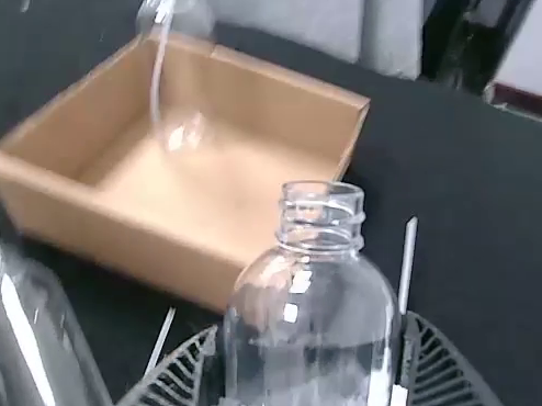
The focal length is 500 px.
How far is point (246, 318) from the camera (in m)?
0.116
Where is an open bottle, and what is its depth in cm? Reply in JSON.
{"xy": [305, 350], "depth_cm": 11.1}
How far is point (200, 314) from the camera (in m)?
0.257
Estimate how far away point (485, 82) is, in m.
1.393
